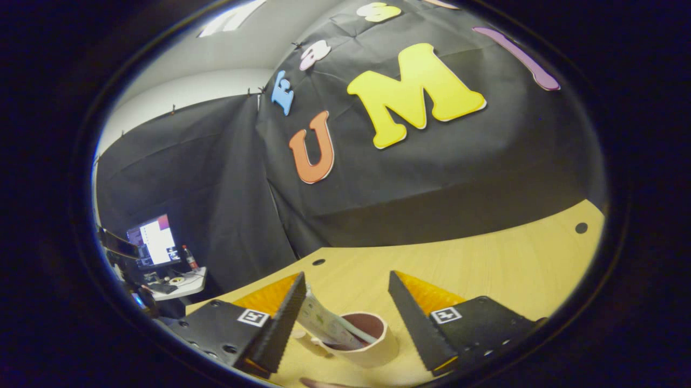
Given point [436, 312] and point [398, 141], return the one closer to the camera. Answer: Point [436, 312]
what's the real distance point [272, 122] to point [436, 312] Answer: ~124.1 centimetres
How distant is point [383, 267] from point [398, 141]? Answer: ~39.1 centimetres
